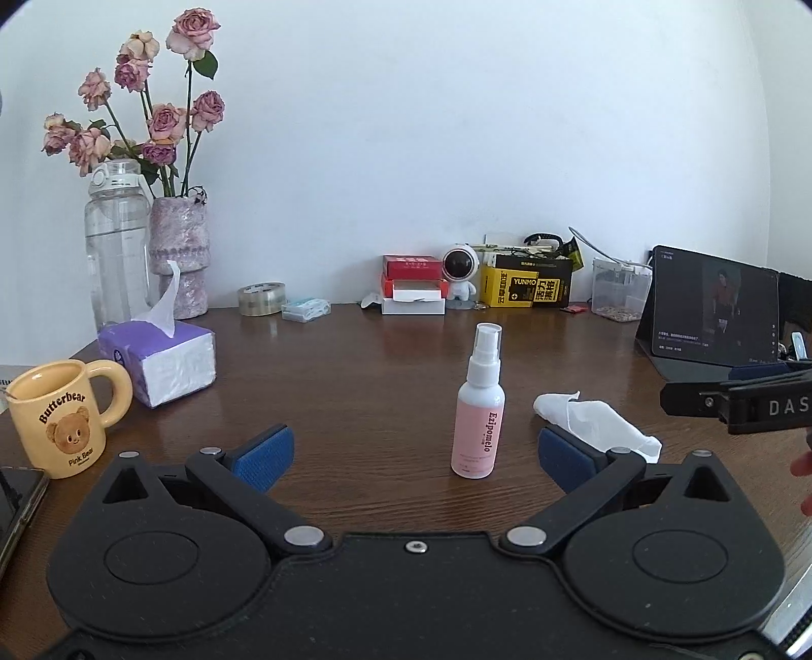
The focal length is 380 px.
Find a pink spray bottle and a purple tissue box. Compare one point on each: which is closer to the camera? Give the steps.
Pink spray bottle: pixel (480, 414), depth ≈ 25.1 cm
Purple tissue box: pixel (163, 356), depth ≈ 31.9 cm
Compare the depths: 25.1 < 31.9
Closer to the camera: pink spray bottle
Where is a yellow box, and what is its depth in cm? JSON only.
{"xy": [528, 287], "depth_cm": 78.0}
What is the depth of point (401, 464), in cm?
28.7
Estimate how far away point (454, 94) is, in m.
0.691
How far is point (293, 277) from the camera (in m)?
0.754
